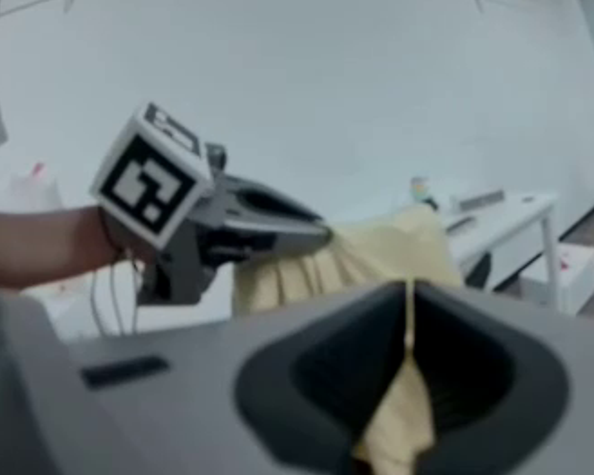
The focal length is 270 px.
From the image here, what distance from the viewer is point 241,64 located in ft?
3.65

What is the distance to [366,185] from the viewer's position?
1285mm

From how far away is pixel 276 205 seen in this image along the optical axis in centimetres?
29.2

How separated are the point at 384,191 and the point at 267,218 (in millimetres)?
1162

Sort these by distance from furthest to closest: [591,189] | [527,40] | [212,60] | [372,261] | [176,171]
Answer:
1. [591,189]
2. [527,40]
3. [212,60]
4. [372,261]
5. [176,171]

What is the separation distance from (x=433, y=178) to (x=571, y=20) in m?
2.43

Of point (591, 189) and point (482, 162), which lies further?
point (591, 189)

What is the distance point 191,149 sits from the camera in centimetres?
20.8

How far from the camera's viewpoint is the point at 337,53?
1.14 m

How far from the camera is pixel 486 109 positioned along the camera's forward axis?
129.3cm

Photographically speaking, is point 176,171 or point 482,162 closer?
point 176,171

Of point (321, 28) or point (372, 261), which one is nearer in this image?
point (372, 261)

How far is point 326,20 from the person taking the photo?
3.623 feet

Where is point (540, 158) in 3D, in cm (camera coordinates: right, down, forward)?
(177.7, -49.0, 142.0)

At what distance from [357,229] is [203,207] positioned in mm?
152

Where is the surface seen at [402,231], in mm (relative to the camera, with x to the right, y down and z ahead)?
(119, -3, 304)

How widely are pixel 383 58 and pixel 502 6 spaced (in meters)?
1.34

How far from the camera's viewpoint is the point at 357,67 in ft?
3.83

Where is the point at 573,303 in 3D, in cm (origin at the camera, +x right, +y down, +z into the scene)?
(135.8, 48.4, 99.5)

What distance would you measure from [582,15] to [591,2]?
16.3 centimetres

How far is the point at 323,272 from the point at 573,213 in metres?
2.63

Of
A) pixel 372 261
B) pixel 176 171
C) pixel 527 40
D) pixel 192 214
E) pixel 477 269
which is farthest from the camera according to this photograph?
pixel 527 40

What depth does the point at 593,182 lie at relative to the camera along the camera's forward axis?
1.57 m
